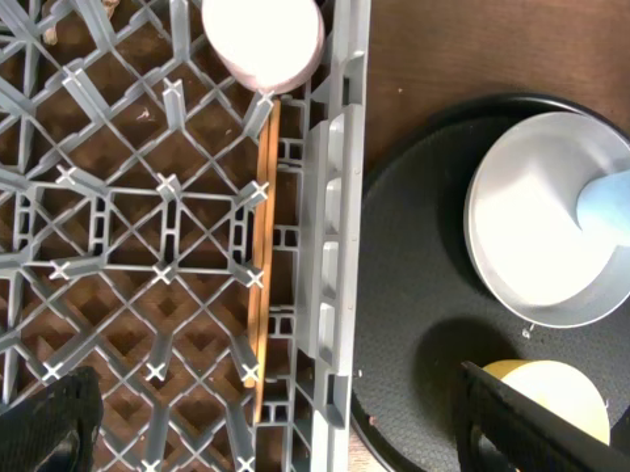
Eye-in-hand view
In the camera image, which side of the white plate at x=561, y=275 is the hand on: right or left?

left

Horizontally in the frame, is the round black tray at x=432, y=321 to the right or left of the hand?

right

